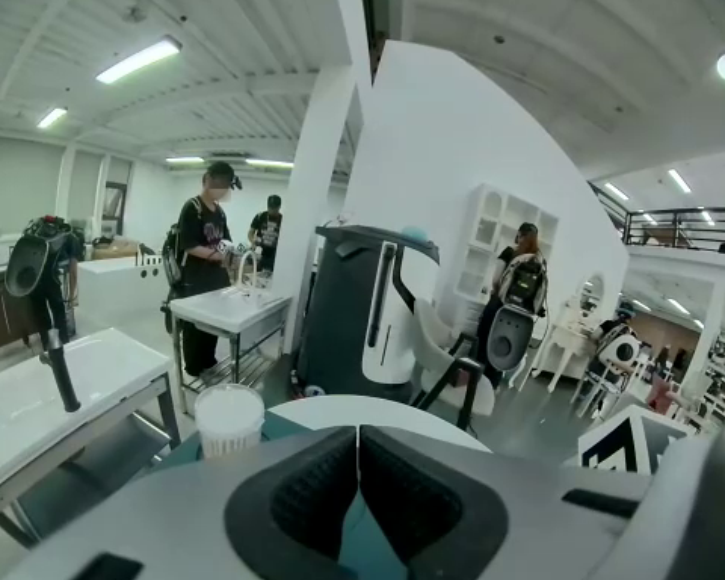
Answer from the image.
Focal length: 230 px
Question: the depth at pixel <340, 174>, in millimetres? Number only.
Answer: 5116

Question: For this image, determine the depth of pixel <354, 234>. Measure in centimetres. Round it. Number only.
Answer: 118

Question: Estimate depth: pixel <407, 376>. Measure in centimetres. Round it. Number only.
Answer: 133

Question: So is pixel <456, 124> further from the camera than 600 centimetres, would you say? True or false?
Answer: false

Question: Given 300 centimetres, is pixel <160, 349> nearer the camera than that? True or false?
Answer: true

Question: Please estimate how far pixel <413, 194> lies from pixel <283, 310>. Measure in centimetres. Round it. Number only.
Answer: 185

